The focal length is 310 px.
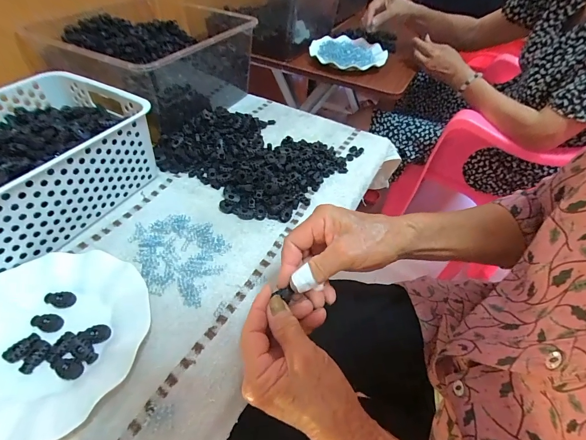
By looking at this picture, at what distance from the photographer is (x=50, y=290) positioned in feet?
1.103

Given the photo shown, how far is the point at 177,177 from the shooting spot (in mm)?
482

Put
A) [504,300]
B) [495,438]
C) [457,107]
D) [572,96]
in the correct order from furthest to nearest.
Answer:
[457,107], [572,96], [504,300], [495,438]

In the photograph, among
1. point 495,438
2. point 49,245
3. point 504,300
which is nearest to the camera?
point 495,438

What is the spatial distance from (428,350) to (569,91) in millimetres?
538

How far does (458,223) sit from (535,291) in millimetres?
88

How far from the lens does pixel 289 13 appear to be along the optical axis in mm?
820

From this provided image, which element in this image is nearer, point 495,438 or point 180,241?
point 495,438

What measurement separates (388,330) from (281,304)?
0.681 feet

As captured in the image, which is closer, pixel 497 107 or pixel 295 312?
pixel 295 312

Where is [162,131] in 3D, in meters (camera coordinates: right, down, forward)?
(-0.216, -0.148, 0.515)

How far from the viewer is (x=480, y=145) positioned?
71.5cm

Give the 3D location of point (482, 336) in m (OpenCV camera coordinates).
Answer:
(0.167, 0.103, 0.273)

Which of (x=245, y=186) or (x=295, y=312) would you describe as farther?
(x=245, y=186)

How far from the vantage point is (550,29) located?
2.164 ft

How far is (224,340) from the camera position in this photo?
1.046 ft

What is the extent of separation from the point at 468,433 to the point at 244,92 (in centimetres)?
66.2

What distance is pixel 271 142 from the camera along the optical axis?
21.54 inches

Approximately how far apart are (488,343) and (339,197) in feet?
0.895

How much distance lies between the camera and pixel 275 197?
443 millimetres

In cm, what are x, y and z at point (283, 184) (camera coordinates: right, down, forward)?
(-1.5, -5.3, 46.5)

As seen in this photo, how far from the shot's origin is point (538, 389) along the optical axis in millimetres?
226

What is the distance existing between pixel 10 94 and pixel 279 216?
40.8 centimetres
